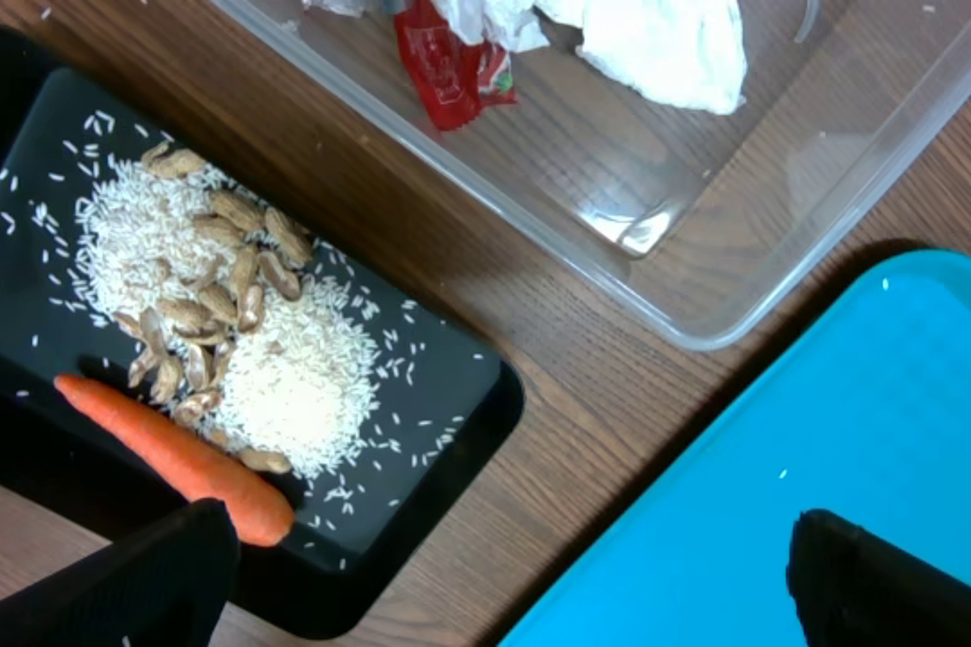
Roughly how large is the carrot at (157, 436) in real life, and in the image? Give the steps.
Physical span: about 13.0 cm
Endpoints: (78, 376), (285, 534)
Span in the image = sqrt((285 - 78)^2 + (534 - 376)^2) = 260 px
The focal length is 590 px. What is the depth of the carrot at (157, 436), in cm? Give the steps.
Depth = focal length * physical span / span in the image = 590 * 13.0 / 260 = 29.5 cm
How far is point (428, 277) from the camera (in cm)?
29.2
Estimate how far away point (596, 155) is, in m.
0.28
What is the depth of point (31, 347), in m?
0.29
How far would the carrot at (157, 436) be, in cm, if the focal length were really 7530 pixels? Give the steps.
Depth = focal length * physical span / span in the image = 7530 * 13.0 / 260 = 376.5 cm
